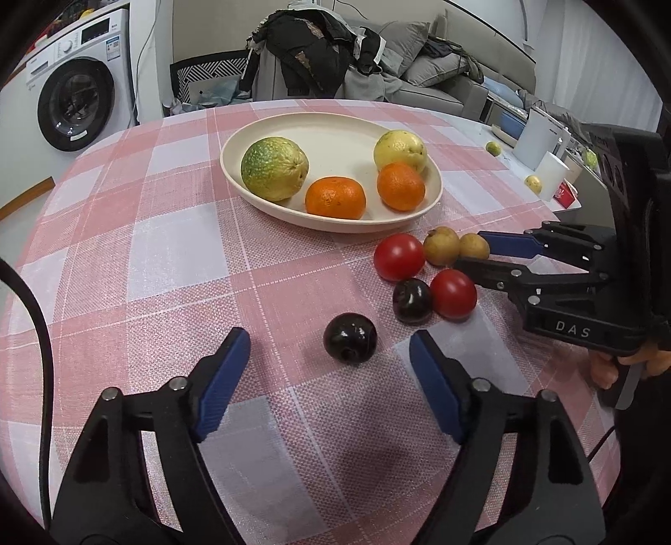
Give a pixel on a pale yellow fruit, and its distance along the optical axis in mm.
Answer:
[399, 149], 192 mm

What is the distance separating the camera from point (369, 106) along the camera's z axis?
0.391 meters

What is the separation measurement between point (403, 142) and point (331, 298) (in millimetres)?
142

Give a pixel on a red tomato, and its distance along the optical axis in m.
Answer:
(452, 293), 0.132 m

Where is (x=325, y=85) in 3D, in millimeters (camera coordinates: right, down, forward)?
(-11, -686, 829)

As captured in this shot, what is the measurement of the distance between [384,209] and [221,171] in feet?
0.488

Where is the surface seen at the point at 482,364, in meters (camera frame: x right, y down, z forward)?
(0.094, 0.062, 0.128)

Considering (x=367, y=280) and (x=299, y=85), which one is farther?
(x=299, y=85)

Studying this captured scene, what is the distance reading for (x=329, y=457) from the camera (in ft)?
0.301

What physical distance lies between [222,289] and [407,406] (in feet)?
0.390

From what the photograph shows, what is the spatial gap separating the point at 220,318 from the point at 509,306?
197 mm

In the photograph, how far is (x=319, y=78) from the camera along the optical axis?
789 mm

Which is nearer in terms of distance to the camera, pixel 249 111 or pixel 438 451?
pixel 438 451

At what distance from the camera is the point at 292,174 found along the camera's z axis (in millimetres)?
159

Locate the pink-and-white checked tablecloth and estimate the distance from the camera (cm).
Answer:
[175, 251], 15.1 cm

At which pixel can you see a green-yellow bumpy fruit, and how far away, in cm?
(275, 169), 15.4 cm

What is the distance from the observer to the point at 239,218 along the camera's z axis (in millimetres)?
177

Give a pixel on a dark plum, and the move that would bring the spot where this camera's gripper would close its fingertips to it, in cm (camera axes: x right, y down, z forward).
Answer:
[350, 337], offset (1.0, -0.1, -1.9)

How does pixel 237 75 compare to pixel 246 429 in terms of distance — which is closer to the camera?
pixel 246 429

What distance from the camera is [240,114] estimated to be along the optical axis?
1.017 feet

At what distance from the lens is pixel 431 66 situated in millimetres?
1097

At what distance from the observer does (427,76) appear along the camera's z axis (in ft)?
3.732
